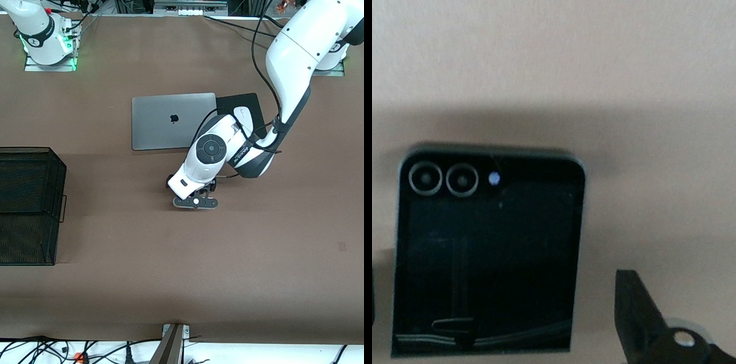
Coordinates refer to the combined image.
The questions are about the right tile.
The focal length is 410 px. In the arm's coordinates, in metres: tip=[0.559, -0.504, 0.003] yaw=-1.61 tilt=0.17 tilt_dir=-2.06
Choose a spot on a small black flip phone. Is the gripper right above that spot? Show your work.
Small black flip phone: at (488, 257)
Going straight down, the gripper lands at: (495, 277)
Error right in the image ≈ -0.002 m
Error up in the image ≈ 0.009 m
Image right, in the arm's axes = (cos(yaw), sin(yaw)) = (cos(-1.61), sin(-1.61)) = (-0.039, -0.999)
Image up, in the arm's axes = (-sin(yaw), cos(yaw)) = (0.999, -0.039)
Move = error right × image right + error up × image up = -0.002 × (-0.039, -0.999) + 0.009 × (0.999, -0.039) = (0.009, 0.002) m
Target = tip + move = (0.559, -0.504) + (0.009, 0.002) = (0.568, -0.502) m
Distance to move = √(0.009² + 0.002²) = 0.009 m
Lined up (within 0.02 m)? 0.009 < 0.02, so yes
